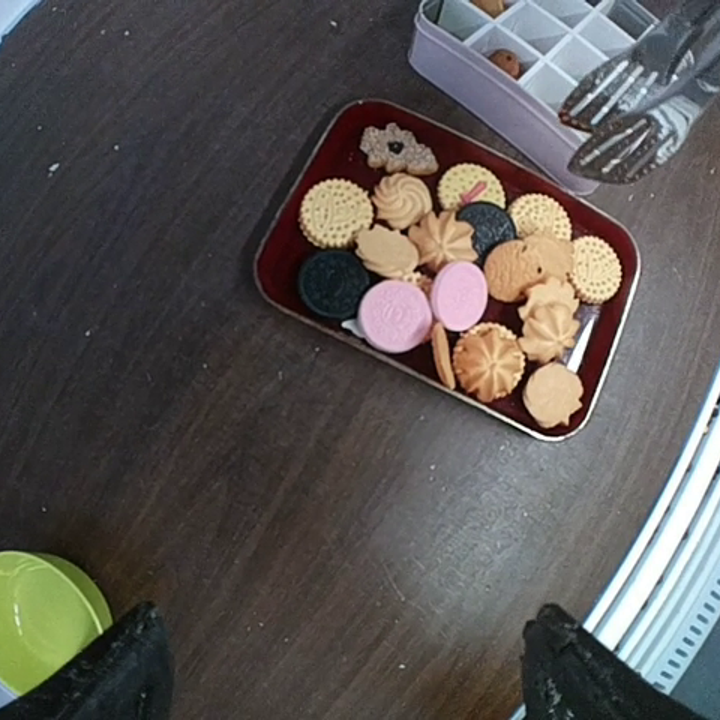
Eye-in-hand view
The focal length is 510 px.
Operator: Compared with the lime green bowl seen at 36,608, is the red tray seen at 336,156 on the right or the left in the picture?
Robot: right
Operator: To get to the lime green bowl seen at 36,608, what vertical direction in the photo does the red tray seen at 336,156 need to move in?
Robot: down
